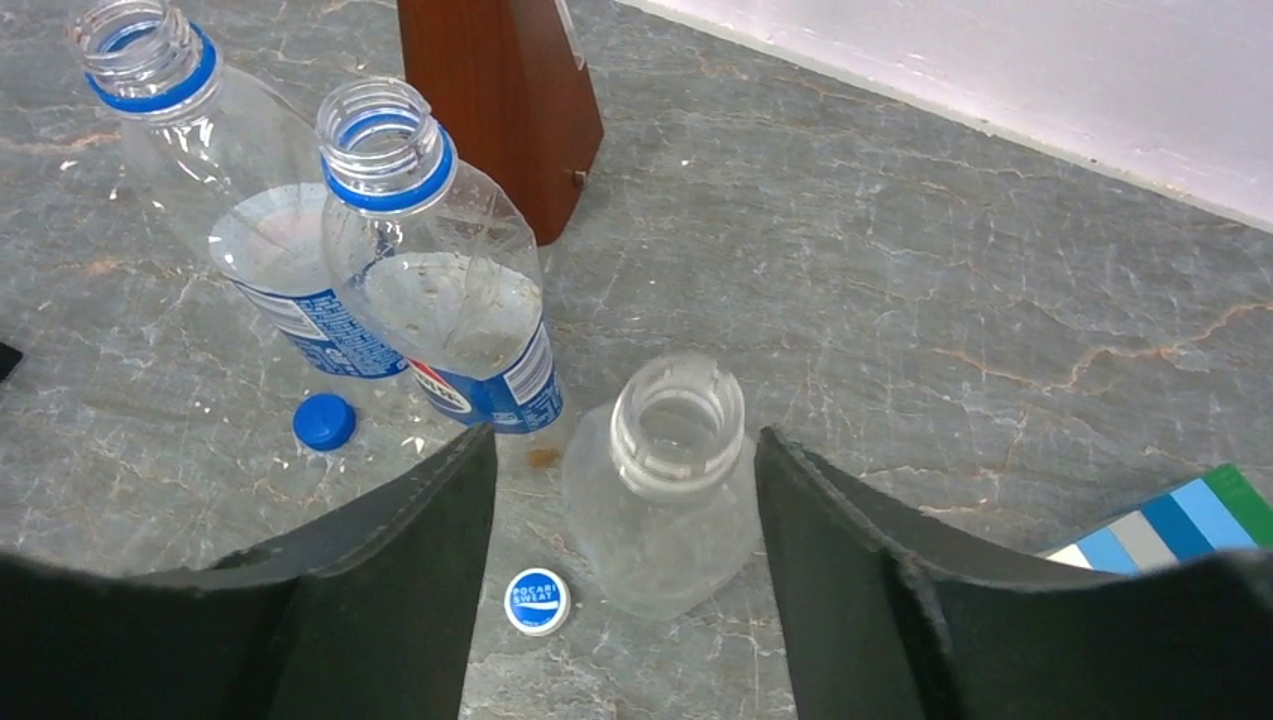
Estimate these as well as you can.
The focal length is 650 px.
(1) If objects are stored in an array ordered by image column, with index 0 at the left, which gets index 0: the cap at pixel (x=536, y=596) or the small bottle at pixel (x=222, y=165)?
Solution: The small bottle
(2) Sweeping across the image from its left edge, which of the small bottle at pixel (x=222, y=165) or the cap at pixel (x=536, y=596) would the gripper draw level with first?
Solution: The small bottle
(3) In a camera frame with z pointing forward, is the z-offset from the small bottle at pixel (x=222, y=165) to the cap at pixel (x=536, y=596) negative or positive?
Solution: Positive
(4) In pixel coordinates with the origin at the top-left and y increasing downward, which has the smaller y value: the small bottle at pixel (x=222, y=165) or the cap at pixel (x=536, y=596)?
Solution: The small bottle
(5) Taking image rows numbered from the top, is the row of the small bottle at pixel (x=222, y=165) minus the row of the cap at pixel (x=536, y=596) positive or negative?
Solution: Negative
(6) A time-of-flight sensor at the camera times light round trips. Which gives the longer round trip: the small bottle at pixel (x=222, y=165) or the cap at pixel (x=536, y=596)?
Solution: The cap
